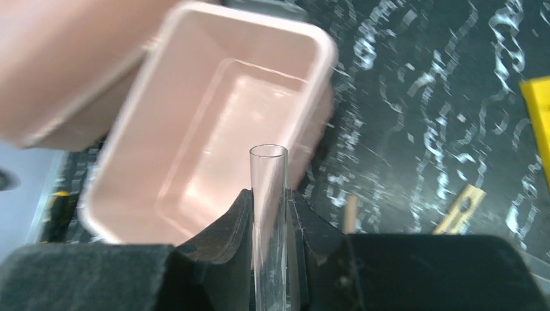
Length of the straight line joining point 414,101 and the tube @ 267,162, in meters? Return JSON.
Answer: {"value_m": 0.296}
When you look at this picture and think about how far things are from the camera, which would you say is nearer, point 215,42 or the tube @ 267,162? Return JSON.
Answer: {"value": "tube @ 267,162"}
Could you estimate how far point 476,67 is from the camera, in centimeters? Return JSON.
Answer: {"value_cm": 33.9}
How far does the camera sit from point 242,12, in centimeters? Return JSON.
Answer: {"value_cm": 30.4}
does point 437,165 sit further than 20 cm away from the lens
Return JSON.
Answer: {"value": true}
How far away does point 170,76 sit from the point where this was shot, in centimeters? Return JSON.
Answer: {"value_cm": 35.8}
